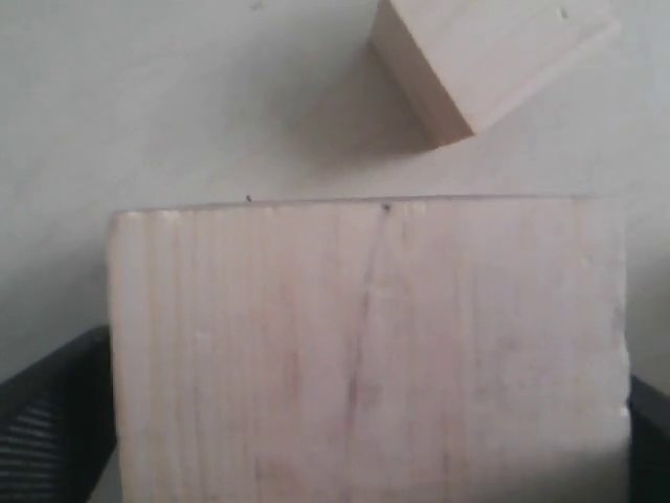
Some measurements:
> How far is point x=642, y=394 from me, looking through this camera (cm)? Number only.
8.9
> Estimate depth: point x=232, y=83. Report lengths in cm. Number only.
15.6
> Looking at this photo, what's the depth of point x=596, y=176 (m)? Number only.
0.159
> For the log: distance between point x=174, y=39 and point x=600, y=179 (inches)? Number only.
5.3
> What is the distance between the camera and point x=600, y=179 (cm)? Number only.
15.9
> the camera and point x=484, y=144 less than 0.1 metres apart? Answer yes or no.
no
